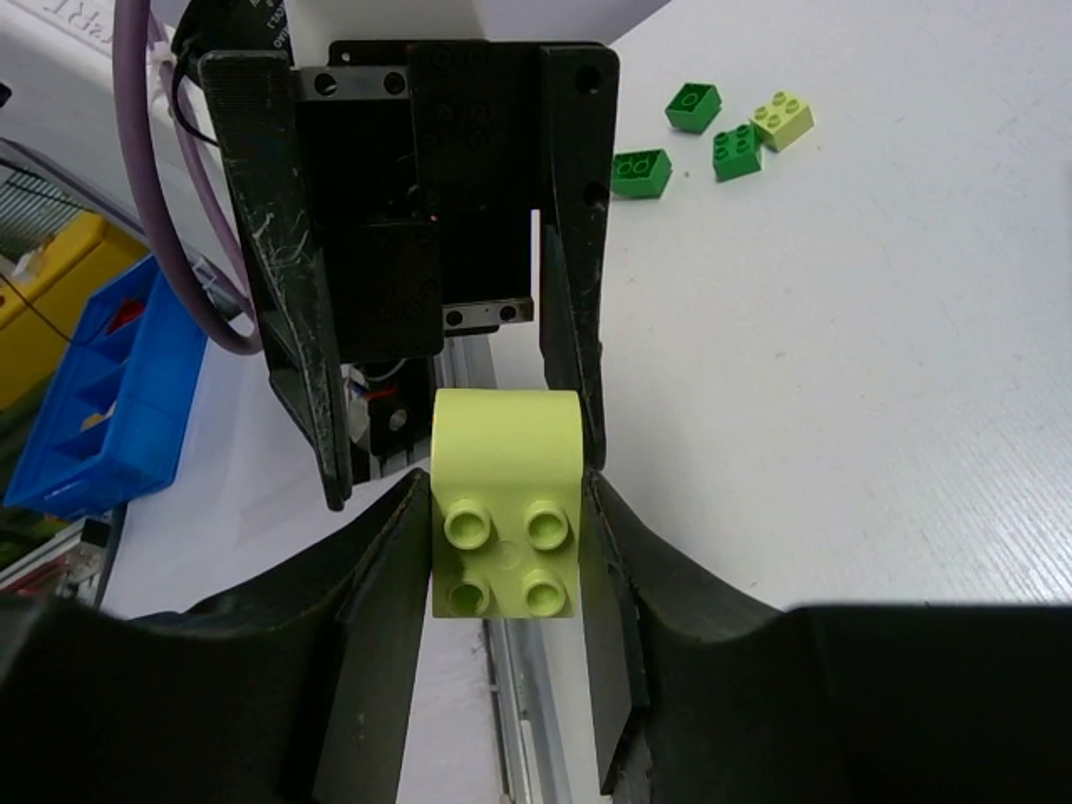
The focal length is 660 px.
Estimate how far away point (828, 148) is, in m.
0.47
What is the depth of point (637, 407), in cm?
45.3
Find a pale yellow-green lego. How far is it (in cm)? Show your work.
Pixel: (503, 438)
Edges: (504, 616), (508, 390)
Apparent size = √((508 − 504)² + (616 − 390)²) = 226 px
Physical size ≈ 4.9 cm
Depth = focal length × physical size ÷ apparent size = 660 × 4.9 ÷ 226 = 14.3 cm
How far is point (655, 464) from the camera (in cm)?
42.4
